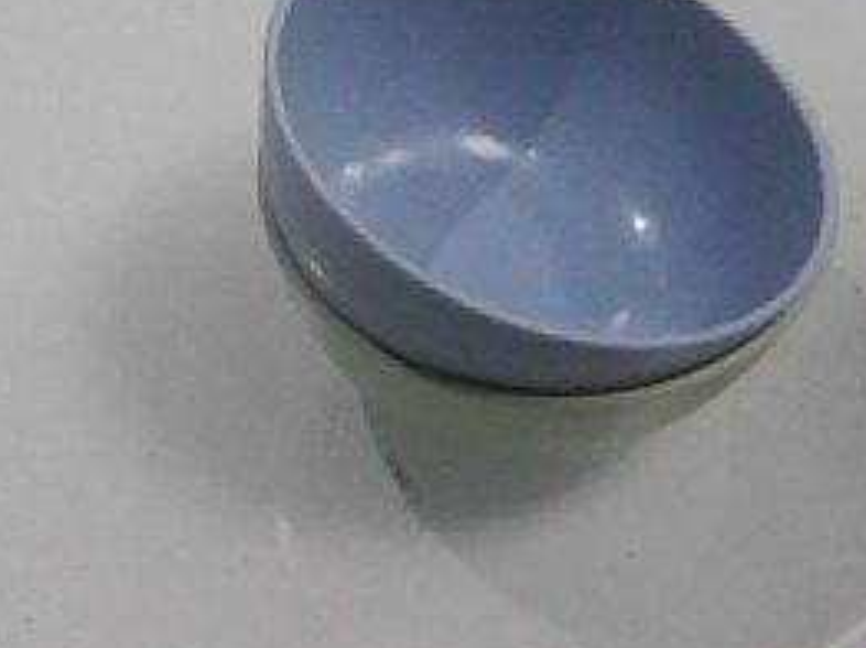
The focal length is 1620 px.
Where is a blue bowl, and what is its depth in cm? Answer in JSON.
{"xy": [543, 173], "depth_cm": 42.2}
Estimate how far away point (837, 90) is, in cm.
46.3
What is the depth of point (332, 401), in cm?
41.5
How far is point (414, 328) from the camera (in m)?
0.33
